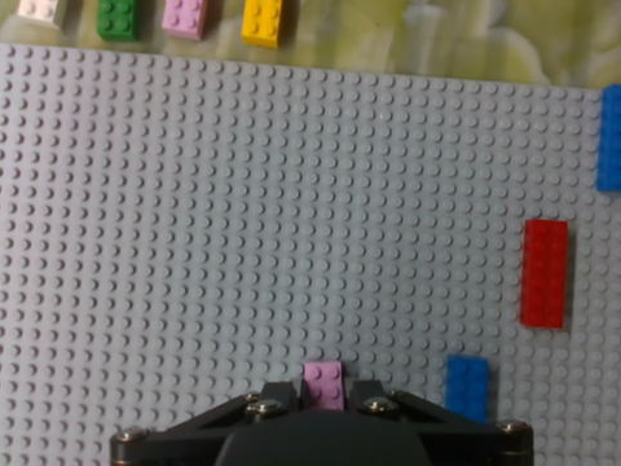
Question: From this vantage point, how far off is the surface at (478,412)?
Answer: About 24.8 centimeters.

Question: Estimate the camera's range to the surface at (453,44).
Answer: About 26.9 centimeters.

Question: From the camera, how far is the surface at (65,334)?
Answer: About 26.5 centimeters.

